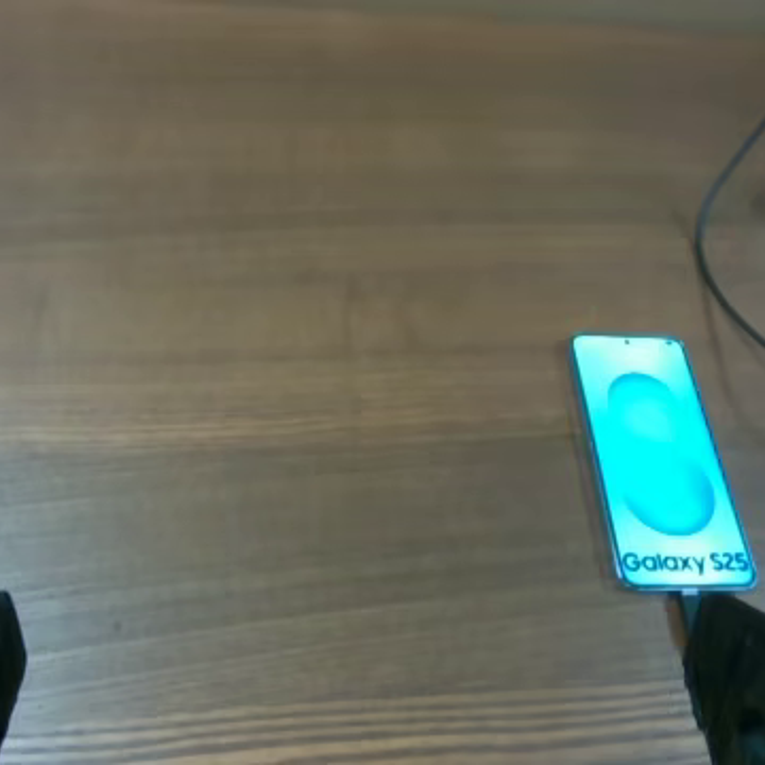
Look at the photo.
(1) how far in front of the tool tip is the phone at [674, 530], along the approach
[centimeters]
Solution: 20.4
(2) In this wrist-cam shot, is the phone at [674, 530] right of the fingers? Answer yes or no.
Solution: yes
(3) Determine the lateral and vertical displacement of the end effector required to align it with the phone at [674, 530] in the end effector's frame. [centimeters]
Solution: right: 15.5, then down: 14.3
